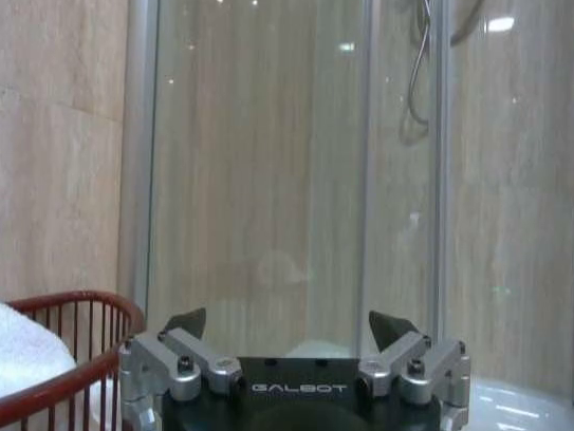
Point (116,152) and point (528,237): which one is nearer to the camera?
Point (116,152).
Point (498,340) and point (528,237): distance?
0.250 m.
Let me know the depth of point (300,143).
0.562 m.
